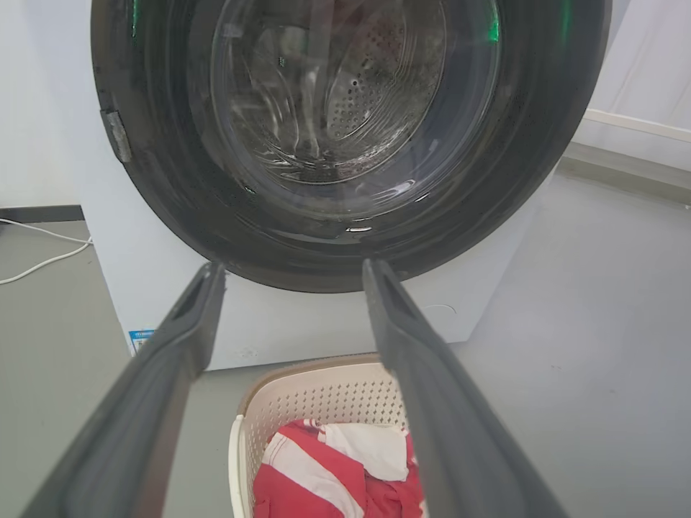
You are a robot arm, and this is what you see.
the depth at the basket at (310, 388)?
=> Around 49.9 cm.
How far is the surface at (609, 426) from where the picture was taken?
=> Around 65.6 cm.
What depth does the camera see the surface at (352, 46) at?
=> Around 38.1 cm.
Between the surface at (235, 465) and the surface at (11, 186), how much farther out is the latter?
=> Around 47.6 cm.
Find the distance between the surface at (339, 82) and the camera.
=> Around 40.3 cm.
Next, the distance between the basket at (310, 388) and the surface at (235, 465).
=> Around 15.1 cm.
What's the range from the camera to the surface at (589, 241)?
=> Around 115.1 cm.
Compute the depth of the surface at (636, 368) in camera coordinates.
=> Around 77.1 cm.
